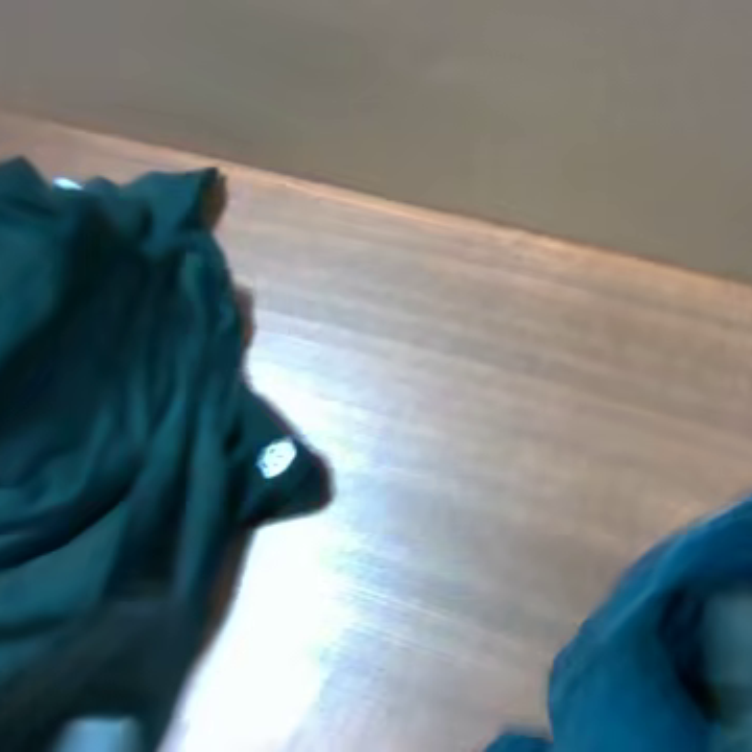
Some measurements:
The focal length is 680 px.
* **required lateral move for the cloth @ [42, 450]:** left
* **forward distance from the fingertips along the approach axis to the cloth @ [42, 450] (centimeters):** 20.6
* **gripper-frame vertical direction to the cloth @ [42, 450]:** down
